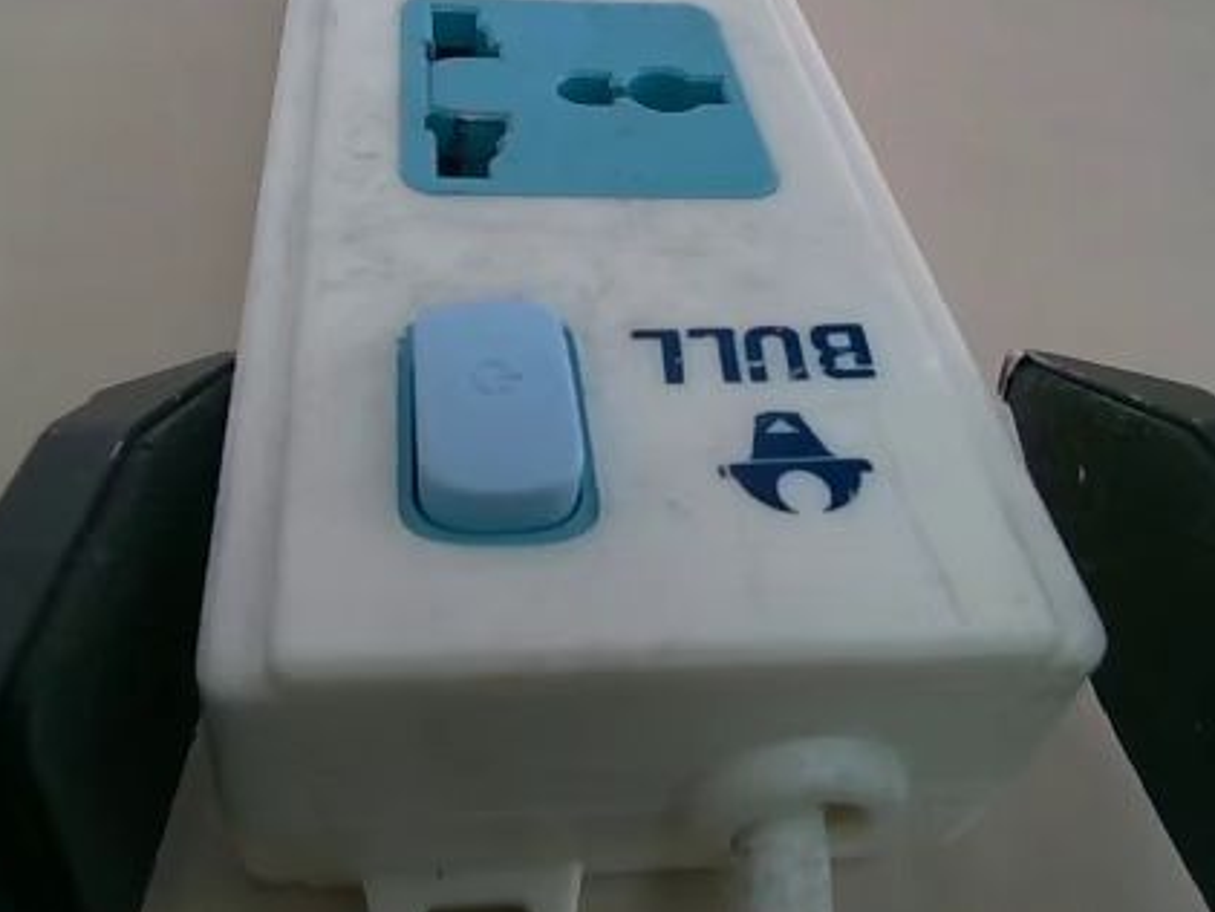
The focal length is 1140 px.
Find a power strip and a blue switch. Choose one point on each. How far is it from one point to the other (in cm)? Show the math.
Power strip: at (633, 535), depth ~ 6.9 cm
Blue switch: at (494, 425), depth ~ 7.1 cm
Gap across the image ~ 1.1 cm
Depth gap = 7.1 - 6.9 = 0.2 cm
Total distance = sqrt(gap across the image**2 + depth gap**2) = sqrt(1.1**2 + 0.2**2) = 1.1 cm
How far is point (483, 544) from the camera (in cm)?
7.0
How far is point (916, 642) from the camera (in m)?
0.065
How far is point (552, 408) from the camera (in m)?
0.073
